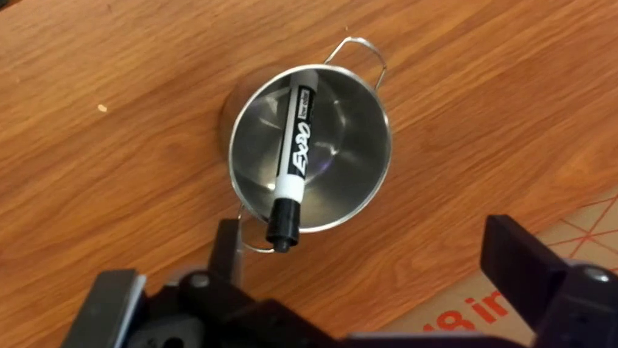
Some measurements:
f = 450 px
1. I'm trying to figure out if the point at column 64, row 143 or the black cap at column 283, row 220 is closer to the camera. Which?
black cap at column 283, row 220
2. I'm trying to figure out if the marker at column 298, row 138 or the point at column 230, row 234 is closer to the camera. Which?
point at column 230, row 234
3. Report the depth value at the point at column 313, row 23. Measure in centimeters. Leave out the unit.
29.6
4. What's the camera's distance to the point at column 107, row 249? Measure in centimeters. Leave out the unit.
29.8
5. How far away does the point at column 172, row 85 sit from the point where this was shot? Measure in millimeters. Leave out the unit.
281
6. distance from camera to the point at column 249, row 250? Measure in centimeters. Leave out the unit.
32.8
